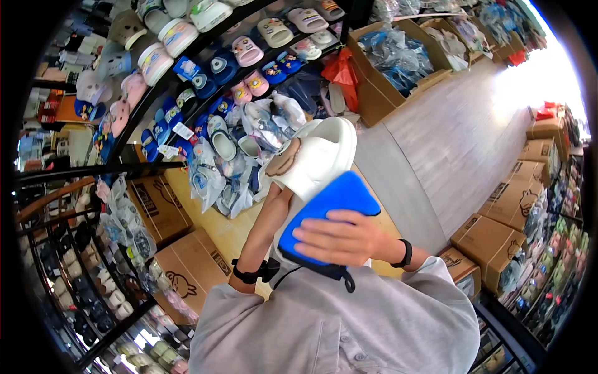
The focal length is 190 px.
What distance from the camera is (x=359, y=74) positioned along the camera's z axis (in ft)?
3.01

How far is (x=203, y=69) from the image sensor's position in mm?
539

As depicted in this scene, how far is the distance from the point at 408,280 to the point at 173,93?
41.70 inches

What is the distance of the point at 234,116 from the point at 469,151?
2261 mm

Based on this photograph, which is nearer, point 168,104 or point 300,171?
point 300,171

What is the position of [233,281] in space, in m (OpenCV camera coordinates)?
(-0.163, 0.213, 0.380)

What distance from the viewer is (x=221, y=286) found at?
378 mm

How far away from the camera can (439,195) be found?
1.55 meters

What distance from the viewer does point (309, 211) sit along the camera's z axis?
249 mm

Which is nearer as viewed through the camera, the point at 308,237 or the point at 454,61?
the point at 308,237

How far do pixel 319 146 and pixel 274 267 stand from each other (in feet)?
0.94

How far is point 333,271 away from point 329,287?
97 millimetres

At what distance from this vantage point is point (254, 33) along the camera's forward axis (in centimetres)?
71.1

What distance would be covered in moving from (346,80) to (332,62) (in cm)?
16.9

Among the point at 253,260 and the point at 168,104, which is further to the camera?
the point at 168,104

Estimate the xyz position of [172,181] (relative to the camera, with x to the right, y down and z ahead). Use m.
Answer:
(-1.374, -0.076, 1.646)

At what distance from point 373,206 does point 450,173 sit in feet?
6.15

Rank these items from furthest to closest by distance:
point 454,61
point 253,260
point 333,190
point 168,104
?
1. point 454,61
2. point 168,104
3. point 253,260
4. point 333,190

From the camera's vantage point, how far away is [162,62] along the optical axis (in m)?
0.27

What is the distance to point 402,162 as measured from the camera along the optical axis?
5.074ft

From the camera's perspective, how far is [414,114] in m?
1.43

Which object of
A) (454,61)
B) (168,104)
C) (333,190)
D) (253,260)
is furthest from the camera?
(454,61)

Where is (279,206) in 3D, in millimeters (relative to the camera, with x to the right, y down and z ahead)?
(-44, 30, 319)
